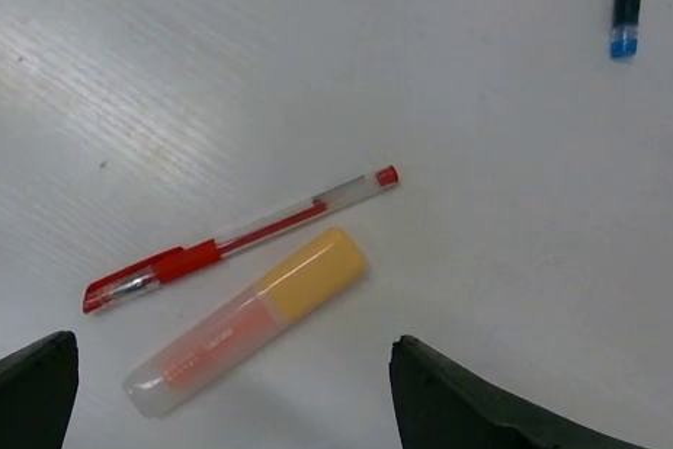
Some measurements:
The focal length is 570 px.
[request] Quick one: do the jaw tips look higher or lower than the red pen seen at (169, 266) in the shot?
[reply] lower
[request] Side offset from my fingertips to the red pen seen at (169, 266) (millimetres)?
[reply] left by 32 mm
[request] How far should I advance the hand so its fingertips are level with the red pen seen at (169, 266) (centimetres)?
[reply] approximately 8.2 cm
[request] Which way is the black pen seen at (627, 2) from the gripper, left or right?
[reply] right
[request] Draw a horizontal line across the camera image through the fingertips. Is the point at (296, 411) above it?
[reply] no
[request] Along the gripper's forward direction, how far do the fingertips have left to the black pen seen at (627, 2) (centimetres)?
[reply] approximately 16.1 cm
